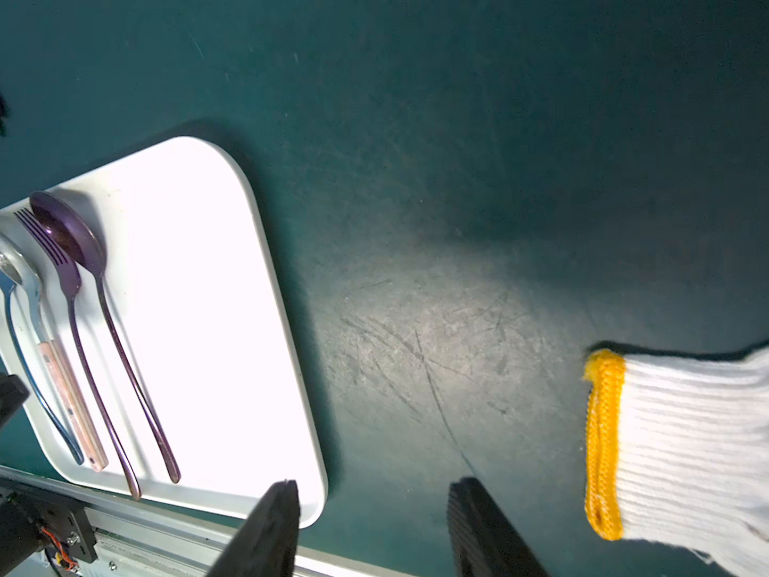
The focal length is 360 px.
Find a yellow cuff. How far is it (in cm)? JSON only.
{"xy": [606, 365], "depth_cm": 13.8}
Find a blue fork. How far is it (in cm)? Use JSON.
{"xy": [6, 285], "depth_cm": 29.5}
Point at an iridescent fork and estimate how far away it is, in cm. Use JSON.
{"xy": [66, 269], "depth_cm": 25.3}
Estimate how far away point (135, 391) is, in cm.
26.4
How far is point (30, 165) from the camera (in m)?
0.24
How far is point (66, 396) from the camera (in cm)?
29.6
